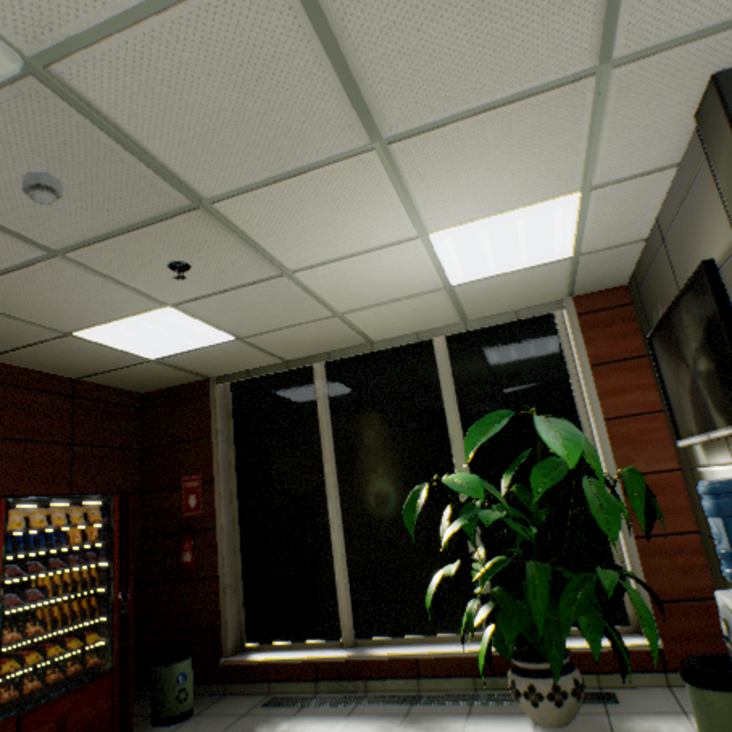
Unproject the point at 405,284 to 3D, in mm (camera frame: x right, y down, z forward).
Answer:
(311, -655, 4122)

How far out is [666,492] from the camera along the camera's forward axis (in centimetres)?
440

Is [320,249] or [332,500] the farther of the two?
[332,500]

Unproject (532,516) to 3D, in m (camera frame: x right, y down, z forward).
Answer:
(1.39, 1.26, 4.37)

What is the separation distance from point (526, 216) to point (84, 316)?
3.29 meters

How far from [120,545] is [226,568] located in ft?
4.34

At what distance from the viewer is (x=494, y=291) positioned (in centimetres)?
452

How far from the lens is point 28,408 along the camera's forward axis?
4.82 metres

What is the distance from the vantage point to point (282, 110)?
7.08ft

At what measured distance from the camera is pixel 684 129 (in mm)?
2664

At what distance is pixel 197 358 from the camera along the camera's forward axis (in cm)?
526

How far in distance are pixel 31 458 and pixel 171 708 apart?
260 centimetres

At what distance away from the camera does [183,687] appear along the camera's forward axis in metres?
4.71

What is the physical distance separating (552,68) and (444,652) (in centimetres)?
447

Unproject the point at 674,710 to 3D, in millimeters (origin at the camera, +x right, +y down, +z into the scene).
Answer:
(2170, 2421, 3720)

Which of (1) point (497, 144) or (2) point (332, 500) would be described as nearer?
(1) point (497, 144)

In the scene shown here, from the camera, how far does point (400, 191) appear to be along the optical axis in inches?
113

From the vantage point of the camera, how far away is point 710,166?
102 inches

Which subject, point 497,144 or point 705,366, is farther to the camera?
point 705,366

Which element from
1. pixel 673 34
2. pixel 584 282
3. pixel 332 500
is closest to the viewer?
pixel 673 34

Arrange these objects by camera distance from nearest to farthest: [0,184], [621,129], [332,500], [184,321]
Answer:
[0,184] → [621,129] → [184,321] → [332,500]

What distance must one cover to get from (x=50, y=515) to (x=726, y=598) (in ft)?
14.5

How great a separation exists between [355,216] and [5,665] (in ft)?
12.6
